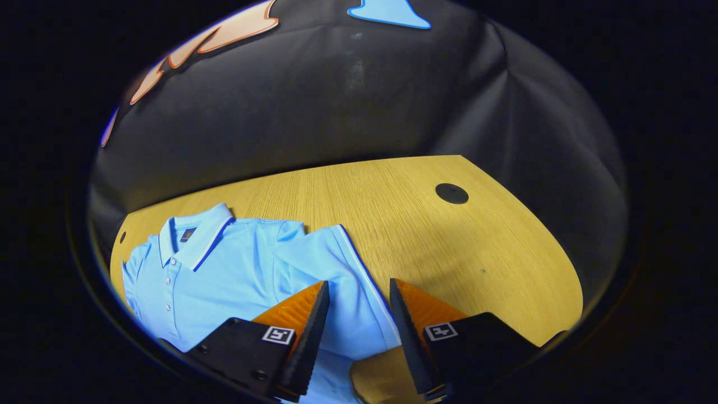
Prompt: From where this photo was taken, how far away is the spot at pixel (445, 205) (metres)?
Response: 0.217

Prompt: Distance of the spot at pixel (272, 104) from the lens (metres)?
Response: 0.210

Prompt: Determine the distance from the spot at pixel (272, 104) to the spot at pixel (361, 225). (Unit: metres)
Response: 0.246

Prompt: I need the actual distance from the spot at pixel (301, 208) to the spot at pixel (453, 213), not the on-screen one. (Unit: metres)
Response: 0.193

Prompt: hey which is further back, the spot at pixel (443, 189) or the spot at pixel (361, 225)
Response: spot at pixel (443, 189)

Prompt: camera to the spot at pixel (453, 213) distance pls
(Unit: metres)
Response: 0.204

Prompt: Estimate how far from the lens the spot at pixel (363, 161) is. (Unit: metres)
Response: 0.317

